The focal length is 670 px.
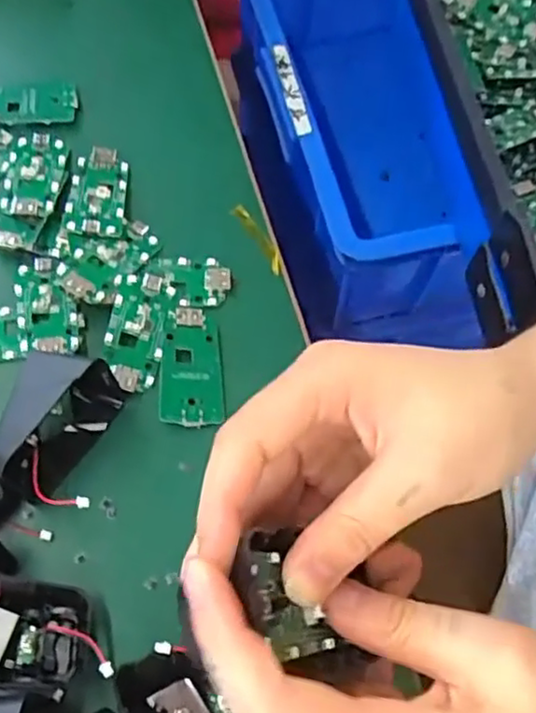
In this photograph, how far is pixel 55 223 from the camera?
14.63 inches

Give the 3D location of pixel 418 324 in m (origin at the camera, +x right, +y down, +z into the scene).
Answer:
(0.137, -0.026, 0.645)

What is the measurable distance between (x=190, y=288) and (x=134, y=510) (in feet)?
0.406

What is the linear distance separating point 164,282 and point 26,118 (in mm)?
141

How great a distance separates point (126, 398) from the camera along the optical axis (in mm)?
330

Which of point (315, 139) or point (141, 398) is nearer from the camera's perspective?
point (141, 398)

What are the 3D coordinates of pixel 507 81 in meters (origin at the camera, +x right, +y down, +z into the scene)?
(0.180, -0.206, 0.557)

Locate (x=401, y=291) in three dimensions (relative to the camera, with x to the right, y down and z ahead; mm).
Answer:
(118, -55, 633)

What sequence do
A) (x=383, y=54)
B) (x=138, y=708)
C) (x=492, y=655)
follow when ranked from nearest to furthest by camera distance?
(x=492, y=655), (x=138, y=708), (x=383, y=54)

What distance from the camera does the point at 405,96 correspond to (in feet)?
2.680

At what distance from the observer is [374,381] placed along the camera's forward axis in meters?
0.217

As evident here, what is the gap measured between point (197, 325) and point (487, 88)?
341mm

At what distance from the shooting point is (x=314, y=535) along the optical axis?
203mm

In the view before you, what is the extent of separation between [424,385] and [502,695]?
3.60 inches

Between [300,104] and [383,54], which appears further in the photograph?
[383,54]

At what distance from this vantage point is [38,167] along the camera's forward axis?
38.4 centimetres

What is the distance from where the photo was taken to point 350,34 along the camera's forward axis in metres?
0.807

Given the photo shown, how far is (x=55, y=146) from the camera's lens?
0.394m

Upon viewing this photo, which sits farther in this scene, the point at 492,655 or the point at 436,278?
the point at 436,278

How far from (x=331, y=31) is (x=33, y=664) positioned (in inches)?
29.34

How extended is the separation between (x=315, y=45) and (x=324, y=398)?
700mm

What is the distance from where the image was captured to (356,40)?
812mm

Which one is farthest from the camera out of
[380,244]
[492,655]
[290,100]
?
[290,100]
